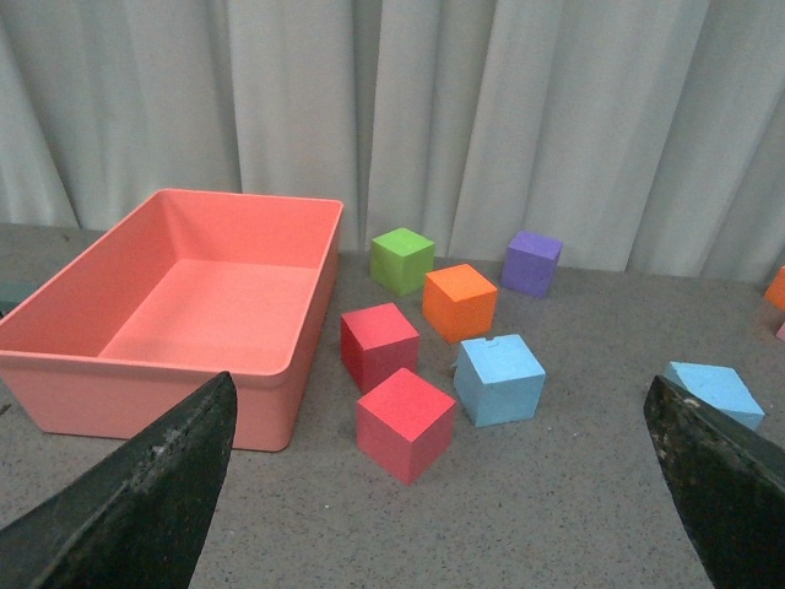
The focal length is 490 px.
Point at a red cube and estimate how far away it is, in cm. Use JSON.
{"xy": [405, 416], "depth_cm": 39.0}
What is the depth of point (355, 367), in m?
0.491
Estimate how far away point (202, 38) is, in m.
0.617
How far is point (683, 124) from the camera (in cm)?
63.0
